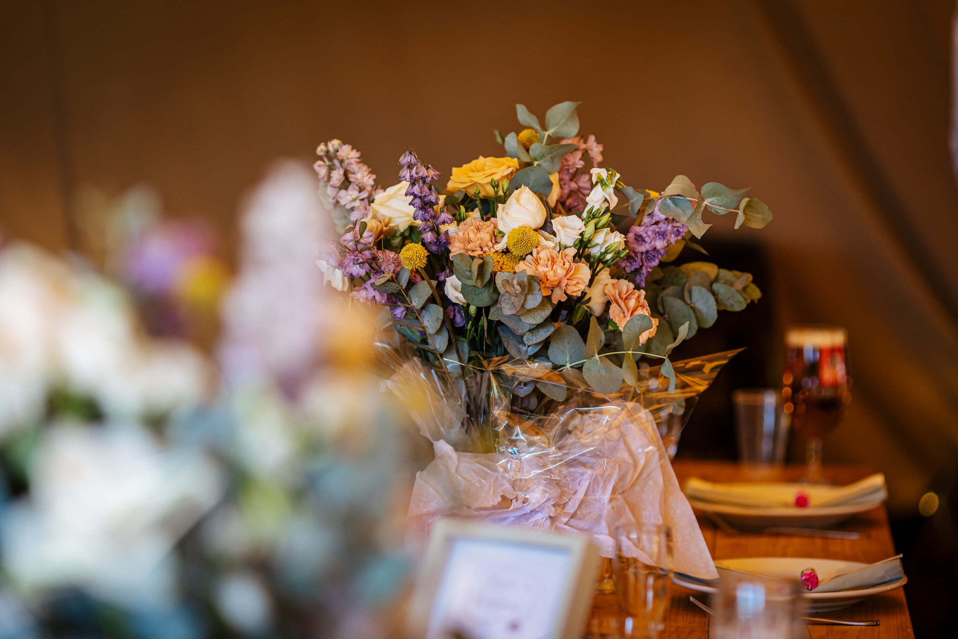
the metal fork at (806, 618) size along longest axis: 0.19 m
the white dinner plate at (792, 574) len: 0.25 m
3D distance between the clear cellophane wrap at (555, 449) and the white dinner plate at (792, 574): 0.32 m
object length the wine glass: 0.23 m
